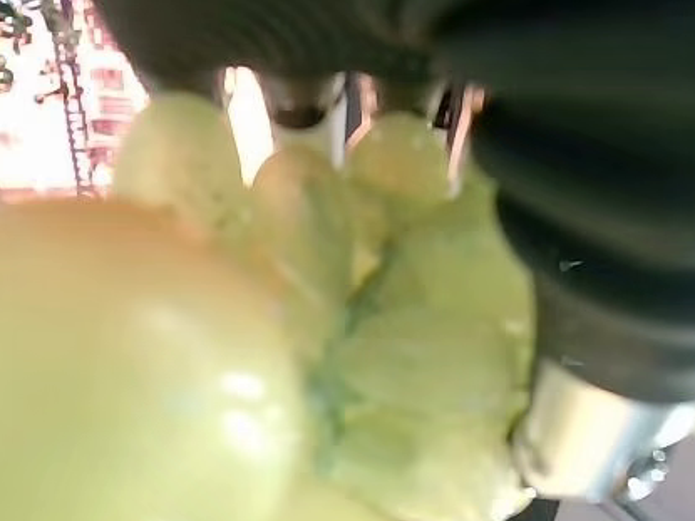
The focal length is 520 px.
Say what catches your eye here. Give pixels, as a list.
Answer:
- grapes (144, 412)

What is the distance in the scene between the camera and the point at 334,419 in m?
0.074

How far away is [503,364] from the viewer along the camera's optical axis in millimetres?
81

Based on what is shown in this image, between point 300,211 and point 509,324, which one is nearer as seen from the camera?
point 509,324

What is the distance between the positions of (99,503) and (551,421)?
0.208ft

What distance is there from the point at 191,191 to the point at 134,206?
0.032 m

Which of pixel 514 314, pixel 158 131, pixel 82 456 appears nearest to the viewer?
pixel 82 456

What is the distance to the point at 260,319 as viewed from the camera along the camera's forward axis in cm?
7.0

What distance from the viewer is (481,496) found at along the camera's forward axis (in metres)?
0.083

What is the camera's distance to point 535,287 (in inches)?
2.64

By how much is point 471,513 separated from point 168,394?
55 millimetres

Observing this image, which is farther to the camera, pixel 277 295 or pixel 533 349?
pixel 277 295

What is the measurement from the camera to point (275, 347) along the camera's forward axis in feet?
0.227

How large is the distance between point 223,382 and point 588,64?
51mm

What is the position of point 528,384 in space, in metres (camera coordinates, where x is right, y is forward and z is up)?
(0.029, 0.081, -0.020)

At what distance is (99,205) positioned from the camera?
0.073 metres

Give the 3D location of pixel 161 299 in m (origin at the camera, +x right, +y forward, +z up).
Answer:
(-0.023, 0.065, -0.005)

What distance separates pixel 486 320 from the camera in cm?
7.9
